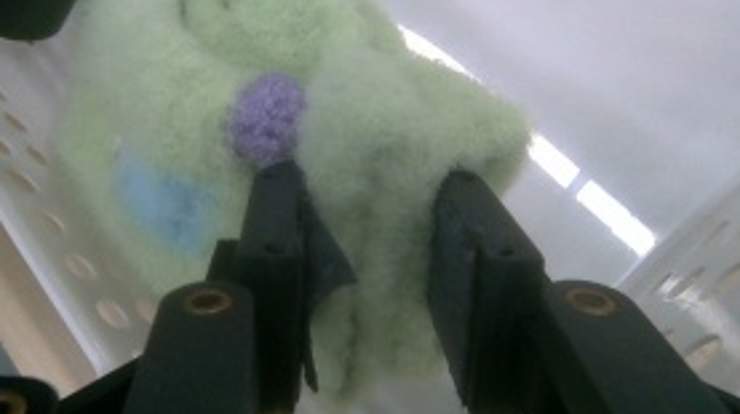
Swinging the camera to the right, is the plush toy at 172,76 lost from view earlier or later than the middle of the current shot?
earlier
If the plush toy at 172,76 were pushed directly toward the centre of the photo, which way would it move in the image, left or right?
right
